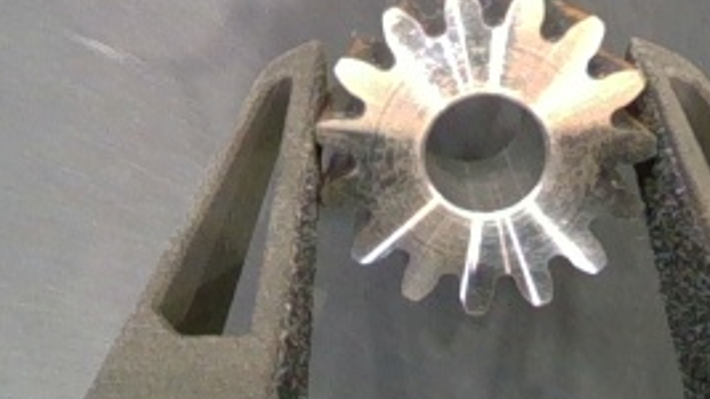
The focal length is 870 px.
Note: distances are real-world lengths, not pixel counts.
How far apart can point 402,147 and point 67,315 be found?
0.312ft

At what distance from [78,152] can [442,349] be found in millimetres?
78

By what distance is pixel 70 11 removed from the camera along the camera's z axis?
158 mm

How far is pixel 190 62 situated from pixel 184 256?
0.08m

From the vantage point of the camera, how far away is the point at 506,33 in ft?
0.33

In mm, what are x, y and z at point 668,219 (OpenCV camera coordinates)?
(36, 2, 97)

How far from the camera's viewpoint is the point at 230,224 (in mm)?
91

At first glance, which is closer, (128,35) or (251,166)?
(251,166)

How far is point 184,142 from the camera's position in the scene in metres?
0.16

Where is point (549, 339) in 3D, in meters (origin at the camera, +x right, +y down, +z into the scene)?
(0.037, 0.026, 0.167)

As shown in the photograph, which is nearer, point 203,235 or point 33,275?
point 203,235

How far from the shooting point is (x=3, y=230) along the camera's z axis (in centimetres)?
16.9

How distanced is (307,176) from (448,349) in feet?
0.27

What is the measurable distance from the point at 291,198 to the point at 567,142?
0.117 feet

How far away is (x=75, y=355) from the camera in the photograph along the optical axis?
17.4cm

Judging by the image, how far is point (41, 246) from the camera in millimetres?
169

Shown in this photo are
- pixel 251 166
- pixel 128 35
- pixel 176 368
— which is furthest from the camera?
pixel 128 35

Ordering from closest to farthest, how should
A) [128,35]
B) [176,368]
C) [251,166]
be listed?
1. [176,368]
2. [251,166]
3. [128,35]

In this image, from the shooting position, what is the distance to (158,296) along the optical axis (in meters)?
0.08

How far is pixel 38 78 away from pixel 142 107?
0.066ft

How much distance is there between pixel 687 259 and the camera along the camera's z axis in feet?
0.30

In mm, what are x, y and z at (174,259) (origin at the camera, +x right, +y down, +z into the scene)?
(-17, 6, 85)
